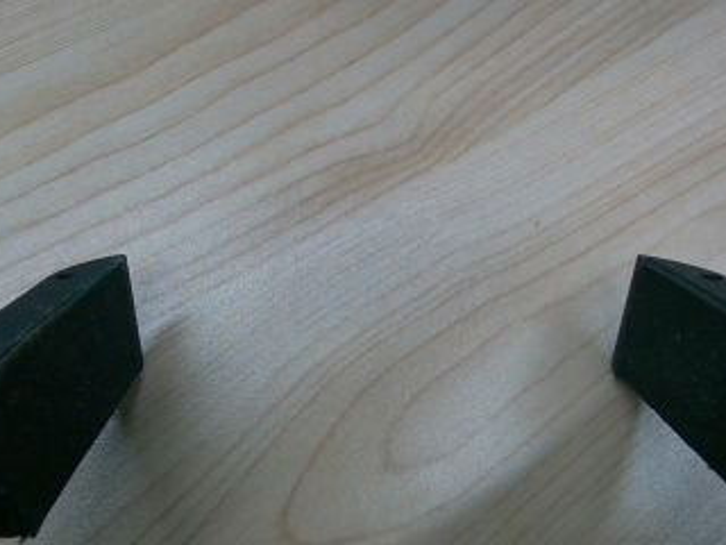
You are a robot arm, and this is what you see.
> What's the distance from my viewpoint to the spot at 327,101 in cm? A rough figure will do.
Its depth is about 12 cm.
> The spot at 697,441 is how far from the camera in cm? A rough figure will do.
It's 7 cm away.
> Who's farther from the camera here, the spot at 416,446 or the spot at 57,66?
The farther one is the spot at 57,66.
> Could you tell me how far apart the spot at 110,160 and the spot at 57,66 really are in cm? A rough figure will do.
roughly 4 cm
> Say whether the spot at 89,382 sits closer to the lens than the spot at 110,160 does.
yes
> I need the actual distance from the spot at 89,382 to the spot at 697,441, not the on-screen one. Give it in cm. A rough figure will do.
Roughly 9 cm in a straight line.
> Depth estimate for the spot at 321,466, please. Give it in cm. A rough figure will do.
9 cm, roughly.
